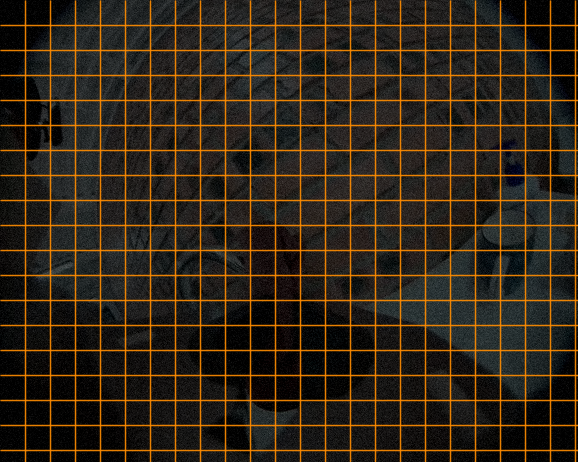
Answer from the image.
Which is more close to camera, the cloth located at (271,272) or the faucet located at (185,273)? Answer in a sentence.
Of the cloth located at (271,272) and the faucet located at (185,273), the lower depth value goes to the cloth.
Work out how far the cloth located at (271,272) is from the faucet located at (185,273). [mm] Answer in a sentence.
The straight-line distance between the cloth located at (271,272) and the faucet located at (185,273) is 129 millimeters.
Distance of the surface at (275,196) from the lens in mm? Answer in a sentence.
The distance between the lens and the surface at (275,196) is 188 millimeters.
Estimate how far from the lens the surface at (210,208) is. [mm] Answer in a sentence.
In this image, the depth of the surface at (210,208) is roughly 222 millimeters.
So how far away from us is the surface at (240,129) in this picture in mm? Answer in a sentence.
From where the picture was taken, the surface at (240,129) is about 179 millimeters away.
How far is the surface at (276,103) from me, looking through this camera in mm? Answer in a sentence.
The surface at (276,103) appears at a camera distance of 158 millimeters.
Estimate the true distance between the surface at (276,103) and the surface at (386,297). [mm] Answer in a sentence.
The straight-line distance between the surface at (276,103) and the surface at (386,297) is 338 millimeters.
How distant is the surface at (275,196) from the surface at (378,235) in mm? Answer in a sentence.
Measured in 3D, the distance from the surface at (378,235) to the surface at (275,196) is 151 millimeters.
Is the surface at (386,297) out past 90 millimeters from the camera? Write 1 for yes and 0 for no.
1
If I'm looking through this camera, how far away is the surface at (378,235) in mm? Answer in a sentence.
The distance from the camera to the surface at (378,235) is 163 millimeters.
